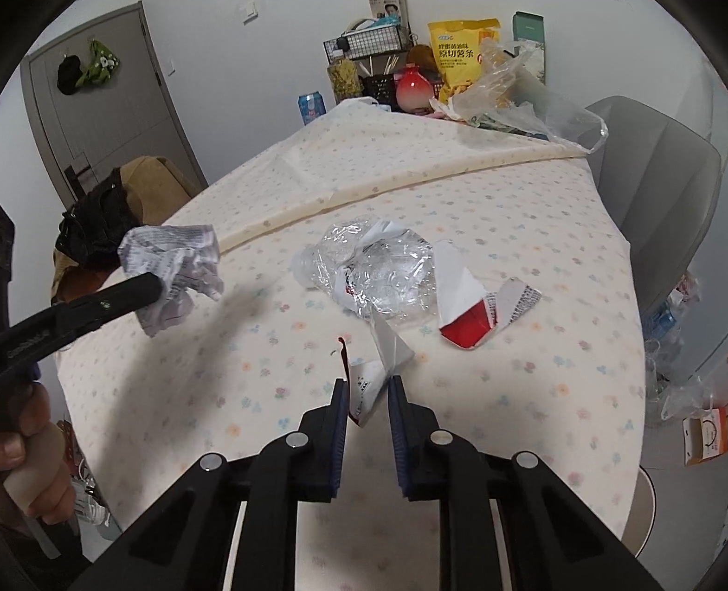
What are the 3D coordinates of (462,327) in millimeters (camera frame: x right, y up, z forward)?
(55, -17, 151)

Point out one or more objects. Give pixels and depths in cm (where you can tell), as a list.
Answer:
- torn wrapper [373,375]
- red-and-white carton scrap [468,305]: 14.5 cm
- flower-print tablecloth [528,217]: 24.3 cm
- crushed clear bottle [380,268]

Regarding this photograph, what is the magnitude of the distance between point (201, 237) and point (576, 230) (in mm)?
322

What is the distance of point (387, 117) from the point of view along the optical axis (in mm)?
464

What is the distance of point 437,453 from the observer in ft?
0.231

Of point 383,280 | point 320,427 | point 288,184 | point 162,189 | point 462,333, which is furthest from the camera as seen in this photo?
point 162,189

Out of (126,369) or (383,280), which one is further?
(126,369)

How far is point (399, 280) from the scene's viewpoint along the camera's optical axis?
183 mm

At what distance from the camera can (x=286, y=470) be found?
61 millimetres

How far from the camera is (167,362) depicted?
200mm

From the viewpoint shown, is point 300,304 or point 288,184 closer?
point 300,304

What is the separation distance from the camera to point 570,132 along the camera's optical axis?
1.089ft

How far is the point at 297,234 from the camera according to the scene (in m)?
0.288

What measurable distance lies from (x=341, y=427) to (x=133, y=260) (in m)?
0.157

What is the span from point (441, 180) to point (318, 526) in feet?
1.159

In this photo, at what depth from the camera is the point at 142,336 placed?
0.232 metres

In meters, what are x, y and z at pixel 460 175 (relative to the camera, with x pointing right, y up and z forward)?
(0.122, 0.153, 0.324)

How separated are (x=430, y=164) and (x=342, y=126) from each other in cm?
24.4
